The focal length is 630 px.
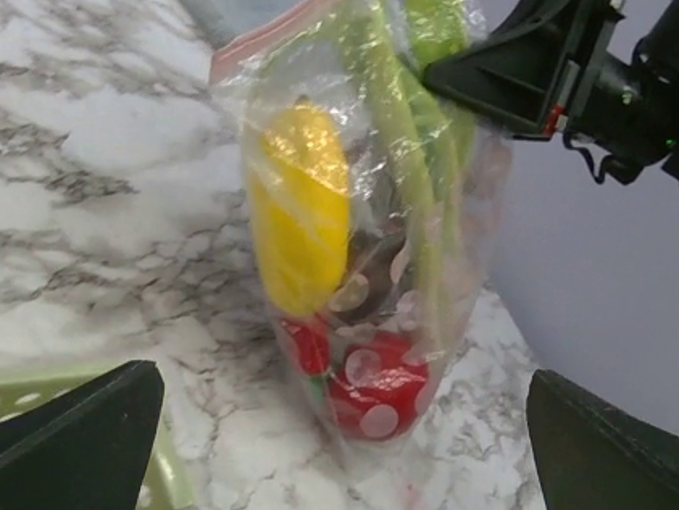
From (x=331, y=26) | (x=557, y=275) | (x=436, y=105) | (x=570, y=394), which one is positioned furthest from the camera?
(x=557, y=275)

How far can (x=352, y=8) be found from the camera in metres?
0.358

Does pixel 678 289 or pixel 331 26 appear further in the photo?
pixel 678 289

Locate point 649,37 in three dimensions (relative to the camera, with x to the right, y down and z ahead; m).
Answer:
(0.214, -0.150, 0.438)

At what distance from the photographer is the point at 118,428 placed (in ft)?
0.407

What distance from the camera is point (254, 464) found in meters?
0.388

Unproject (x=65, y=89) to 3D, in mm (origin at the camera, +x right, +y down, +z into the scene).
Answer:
(-194, -117, 464)

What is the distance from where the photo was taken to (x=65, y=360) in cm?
33.7

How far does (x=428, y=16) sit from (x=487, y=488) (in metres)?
0.413

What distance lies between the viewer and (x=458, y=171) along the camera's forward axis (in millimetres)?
408

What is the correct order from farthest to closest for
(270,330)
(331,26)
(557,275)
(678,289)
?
(557,275) → (678,289) → (270,330) → (331,26)

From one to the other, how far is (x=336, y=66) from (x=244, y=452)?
0.773 ft

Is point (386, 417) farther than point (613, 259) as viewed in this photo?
No

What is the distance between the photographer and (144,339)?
383 millimetres

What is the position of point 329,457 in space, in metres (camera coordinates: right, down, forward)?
(-0.007, 0.144, 0.440)

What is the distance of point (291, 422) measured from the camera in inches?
17.07

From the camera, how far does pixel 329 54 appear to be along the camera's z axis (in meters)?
0.356

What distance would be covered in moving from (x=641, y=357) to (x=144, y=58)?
2.248 ft

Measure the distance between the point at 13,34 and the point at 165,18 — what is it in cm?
19.6

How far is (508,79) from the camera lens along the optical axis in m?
0.399

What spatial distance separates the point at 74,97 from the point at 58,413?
16.07 inches

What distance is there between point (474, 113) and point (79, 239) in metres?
0.259

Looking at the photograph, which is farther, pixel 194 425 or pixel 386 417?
pixel 386 417
